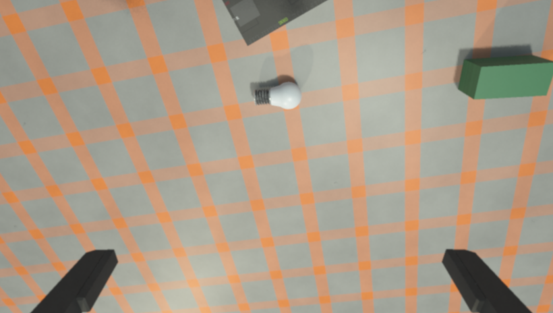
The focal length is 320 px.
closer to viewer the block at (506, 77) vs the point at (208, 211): The block at (506, 77).
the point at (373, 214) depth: 34.1 centimeters.
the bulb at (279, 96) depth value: 26.3 centimeters.
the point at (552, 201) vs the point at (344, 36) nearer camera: The point at (344, 36).
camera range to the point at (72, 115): 29.9 centimeters.
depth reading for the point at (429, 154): 30.5 centimeters.
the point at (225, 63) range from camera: 27.1 centimeters.
